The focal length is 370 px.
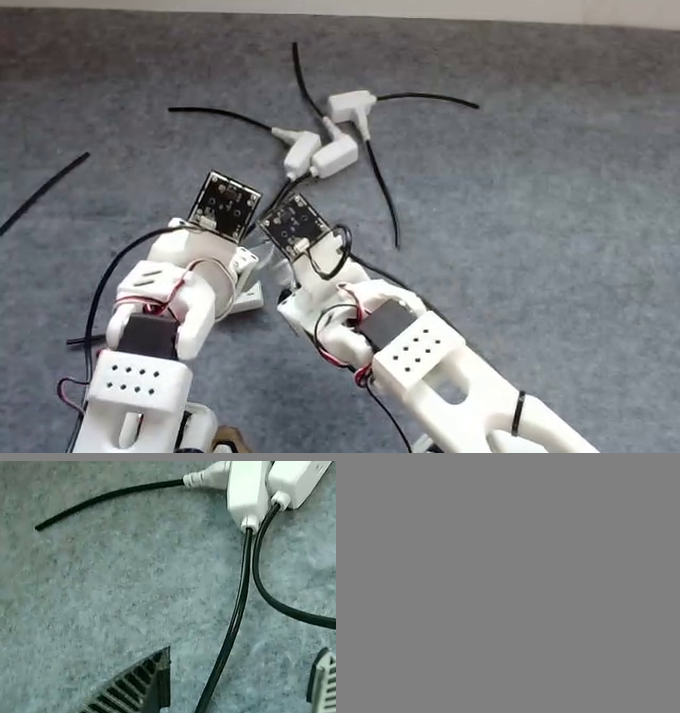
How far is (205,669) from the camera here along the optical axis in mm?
245

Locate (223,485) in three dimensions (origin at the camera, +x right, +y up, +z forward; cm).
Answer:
(4.5, 8.2, 30.5)

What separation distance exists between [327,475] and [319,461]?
0.017 m

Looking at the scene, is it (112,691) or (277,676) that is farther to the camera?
(277,676)

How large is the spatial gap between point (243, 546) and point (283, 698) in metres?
0.114

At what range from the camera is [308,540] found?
25.9 centimetres

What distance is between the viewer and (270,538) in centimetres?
27.0

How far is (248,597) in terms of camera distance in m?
0.255

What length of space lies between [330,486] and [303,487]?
0.073 ft

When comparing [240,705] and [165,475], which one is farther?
[165,475]

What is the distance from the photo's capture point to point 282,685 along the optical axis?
22.3 cm

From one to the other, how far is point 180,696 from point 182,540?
0.406ft

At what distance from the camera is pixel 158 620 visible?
27.4cm

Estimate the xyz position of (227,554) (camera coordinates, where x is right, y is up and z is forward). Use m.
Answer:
(0.045, 0.025, 0.281)

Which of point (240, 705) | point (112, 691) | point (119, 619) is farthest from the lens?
point (119, 619)

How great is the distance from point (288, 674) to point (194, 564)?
108 millimetres

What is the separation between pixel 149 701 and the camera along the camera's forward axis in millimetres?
112

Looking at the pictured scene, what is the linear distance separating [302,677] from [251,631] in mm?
43

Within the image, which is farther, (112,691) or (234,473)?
(234,473)

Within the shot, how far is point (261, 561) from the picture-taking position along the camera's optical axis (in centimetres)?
26.4

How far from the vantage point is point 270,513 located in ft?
0.885

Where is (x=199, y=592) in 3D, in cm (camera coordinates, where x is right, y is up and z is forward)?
(2.3, -0.4, 27.3)

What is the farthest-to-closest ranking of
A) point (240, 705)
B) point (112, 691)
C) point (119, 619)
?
point (119, 619) → point (240, 705) → point (112, 691)
